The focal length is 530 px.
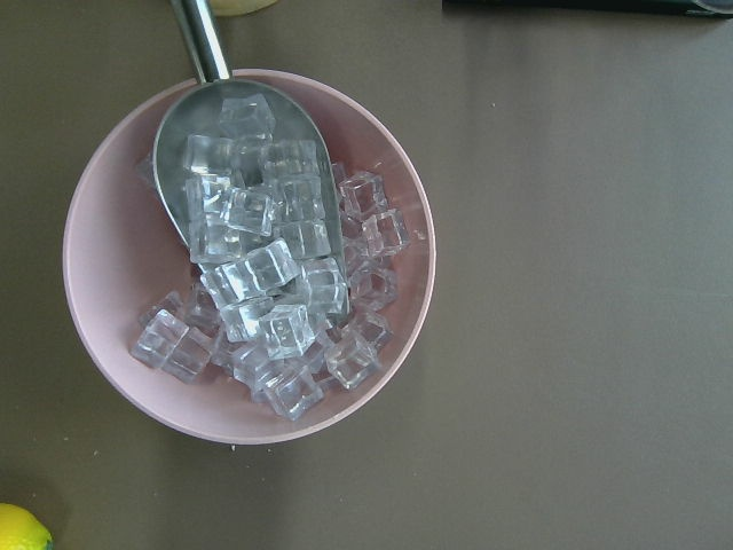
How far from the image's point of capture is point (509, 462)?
14.50 inches

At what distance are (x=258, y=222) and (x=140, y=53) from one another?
0.198 meters

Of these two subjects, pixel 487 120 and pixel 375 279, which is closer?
pixel 375 279

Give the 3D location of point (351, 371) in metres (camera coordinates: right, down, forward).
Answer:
(-0.010, 0.056, 0.299)

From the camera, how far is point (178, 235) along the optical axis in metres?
0.356

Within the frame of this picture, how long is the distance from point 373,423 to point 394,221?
14.6 cm

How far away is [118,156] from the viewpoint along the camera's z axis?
29.5 centimetres

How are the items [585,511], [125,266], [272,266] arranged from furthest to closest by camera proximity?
[585,511] → [125,266] → [272,266]

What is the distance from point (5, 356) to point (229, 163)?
236mm

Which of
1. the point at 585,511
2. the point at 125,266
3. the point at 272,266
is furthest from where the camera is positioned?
the point at 585,511

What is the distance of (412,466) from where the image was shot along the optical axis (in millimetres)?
370

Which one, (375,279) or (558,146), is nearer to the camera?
(375,279)

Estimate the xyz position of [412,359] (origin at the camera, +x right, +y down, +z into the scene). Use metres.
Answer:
(0.032, 0.060, 0.373)

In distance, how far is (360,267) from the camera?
325 mm

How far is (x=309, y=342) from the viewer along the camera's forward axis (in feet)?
0.954

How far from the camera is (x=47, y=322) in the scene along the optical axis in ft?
1.247

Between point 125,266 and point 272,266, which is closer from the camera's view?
point 272,266

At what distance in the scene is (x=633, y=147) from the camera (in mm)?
375

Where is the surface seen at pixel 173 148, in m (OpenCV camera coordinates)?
(-0.105, -0.067, 0.285)

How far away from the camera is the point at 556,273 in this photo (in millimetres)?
373

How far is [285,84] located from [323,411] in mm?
179

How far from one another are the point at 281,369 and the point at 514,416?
0.174m

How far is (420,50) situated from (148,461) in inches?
13.83
